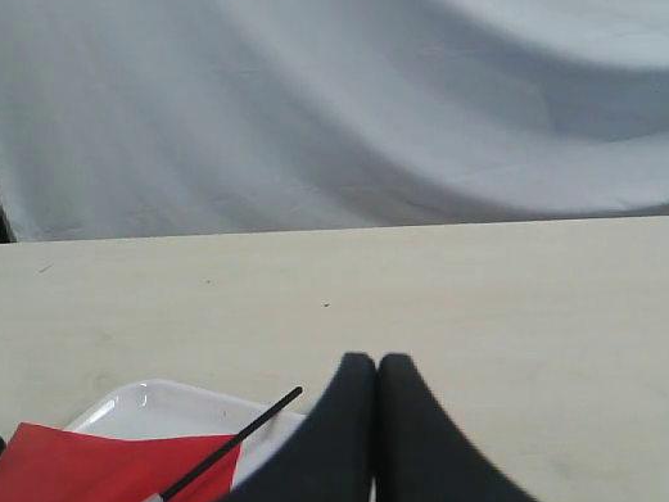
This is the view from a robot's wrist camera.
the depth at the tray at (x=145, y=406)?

Close to 456 millimeters.

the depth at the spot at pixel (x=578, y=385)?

Close to 440 millimeters.

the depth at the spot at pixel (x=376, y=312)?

Close to 543 millimeters.

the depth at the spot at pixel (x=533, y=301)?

Close to 541 millimeters.

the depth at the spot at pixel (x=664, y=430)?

Close to 397 millimeters.

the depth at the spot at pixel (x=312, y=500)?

Close to 70 millimeters.

